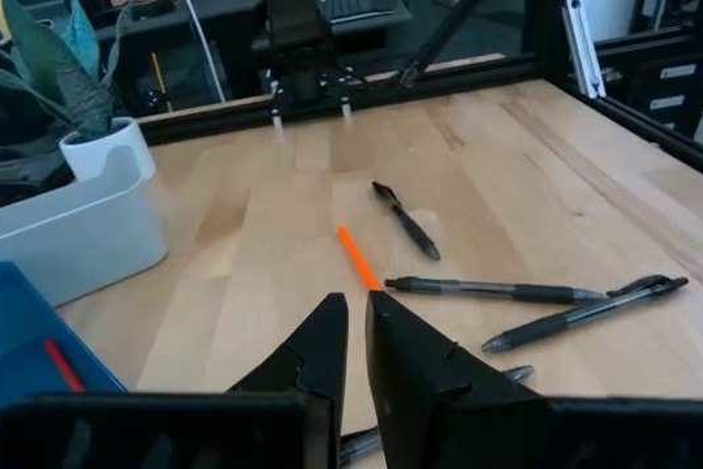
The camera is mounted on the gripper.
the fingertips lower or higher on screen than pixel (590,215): lower
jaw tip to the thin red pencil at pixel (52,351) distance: 29.8 cm
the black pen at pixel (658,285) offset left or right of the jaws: 20.4 cm right
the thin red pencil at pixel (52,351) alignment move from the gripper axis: 21.0 cm left, then 13.0 cm down
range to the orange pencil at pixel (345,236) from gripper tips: 26.5 cm
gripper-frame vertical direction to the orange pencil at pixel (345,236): down
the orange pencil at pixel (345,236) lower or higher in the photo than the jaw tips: higher
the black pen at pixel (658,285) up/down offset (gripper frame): 6.3 cm down
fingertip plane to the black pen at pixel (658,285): 14.2 cm
